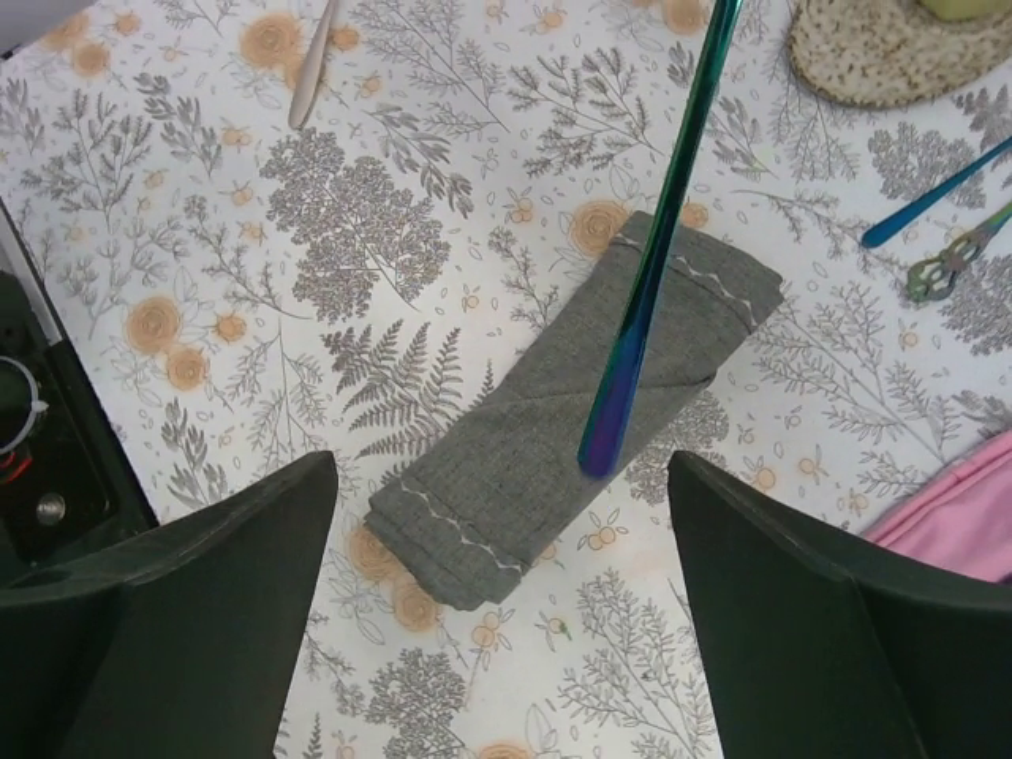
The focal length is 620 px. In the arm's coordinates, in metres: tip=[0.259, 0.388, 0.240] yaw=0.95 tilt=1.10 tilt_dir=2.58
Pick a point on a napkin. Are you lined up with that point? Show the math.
Napkin: at (468, 517)
Spot straight below the gripper: (546, 499)
Error right in the image ~ -0.042 m
Error up in the image ~ -0.009 m
Image right, in the arm's axes = (cos(yaw), sin(yaw)) = (cos(0.95), sin(0.95)) = (0.582, 0.813)
Image up, in the arm's axes = (-sin(yaw), cos(yaw)) = (-0.813, 0.582)
Move = error right * image right + error up * image up = -0.042 * (0.582, 0.813) + (-0.009) * (-0.813, 0.582) = (-0.017, -0.039) m
Goal = tip + move = (0.259, 0.388) + (-0.017, -0.039) = (0.242, 0.349) m
Length of the move = sqrt((-0.017)**2 + (-0.039)**2) = 0.043 m
Lined up (within 0.02 m)? 0.043 >= 0.02, so no
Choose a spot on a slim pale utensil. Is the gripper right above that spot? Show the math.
Slim pale utensil: at (310, 70)
Spot straight below the gripper: (546, 499)
Error right in the image ~ -0.165 m
Error up in the image ~ 0.298 m
Image right, in the arm's axes = (cos(yaw), sin(yaw)) = (cos(0.95), sin(0.95)) = (0.582, 0.813)
Image up, in the arm's axes = (-sin(yaw), cos(yaw)) = (-0.813, 0.582)
Move = error right * image right + error up * image up = -0.165 * (0.582, 0.813) + 0.298 * (-0.813, 0.582) = (-0.338, 0.039) m
Goal = tip + move = (0.259, 0.388) + (-0.338, 0.039) = (-0.079, 0.427) m
Length of the move = sqrt((-0.338)**2 + 0.039**2) = 0.340 m
Lined up (within 0.02 m)? 0.340 >= 0.02, so no
